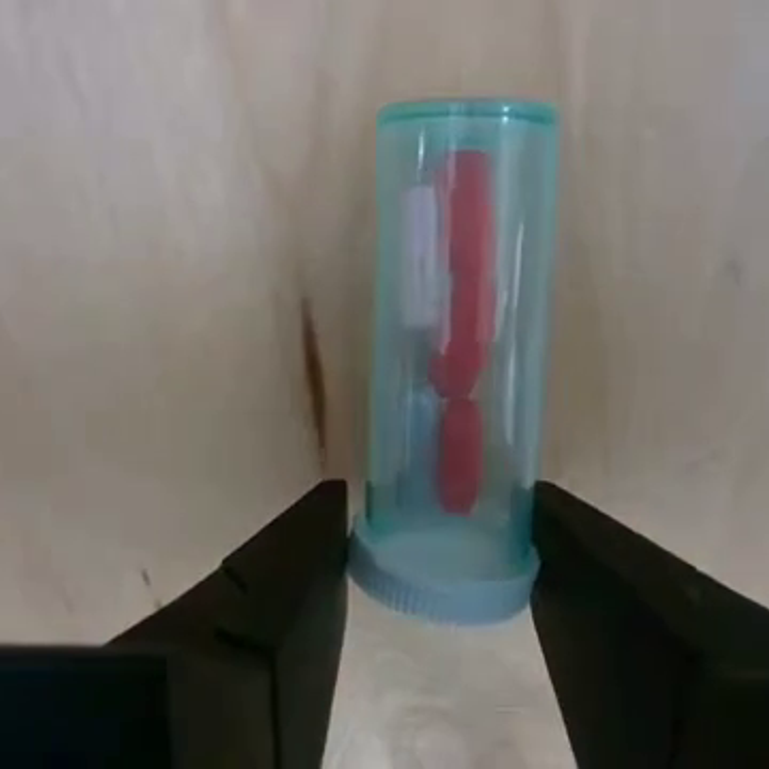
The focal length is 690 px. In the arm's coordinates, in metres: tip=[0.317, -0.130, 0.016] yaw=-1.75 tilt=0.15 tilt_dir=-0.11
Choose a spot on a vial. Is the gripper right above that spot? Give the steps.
Vial: pixel (441, 547)
Spot straight below the gripper: (428, 511)
Offset right in the image ≈ 0.000 m
Offset up in the image ≈ 0.000 m
Image right, in the arm's axes = (cos(yaw), sin(yaw)) = (cos(-1.75), sin(-1.75)) = (-0.178, -0.984)
Image up, in the arm's axes = (-sin(yaw), cos(yaw)) = (0.984, -0.178)
Move = offset right × image right + offset up × image up = 0.000 × (-0.178, -0.984) + 0.000 × (0.984, -0.178) = (0.000, 0.000) m
Target = tip + move = (0.317, -0.130) + (0.000, 0.000) = (0.317, -0.130) m
Distance to move = √(0.000² + 0.000²) = 0.000 m
Lined up (within 0.02 m)? 0.000 < 0.02, so yes
